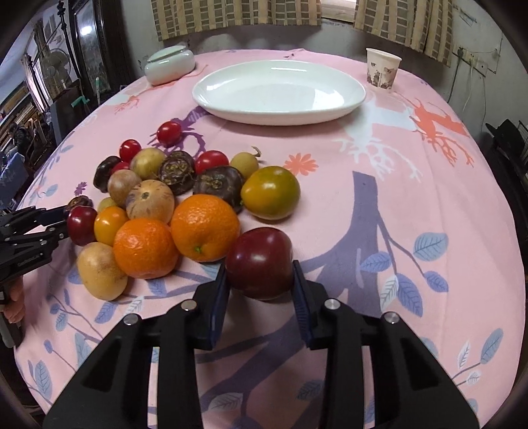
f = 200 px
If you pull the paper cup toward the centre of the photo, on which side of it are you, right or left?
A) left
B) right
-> A
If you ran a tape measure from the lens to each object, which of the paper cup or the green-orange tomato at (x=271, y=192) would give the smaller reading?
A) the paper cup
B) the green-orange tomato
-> B
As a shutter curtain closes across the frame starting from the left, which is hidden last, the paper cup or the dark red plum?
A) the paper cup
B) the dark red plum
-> A
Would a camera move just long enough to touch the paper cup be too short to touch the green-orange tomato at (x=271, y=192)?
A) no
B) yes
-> A
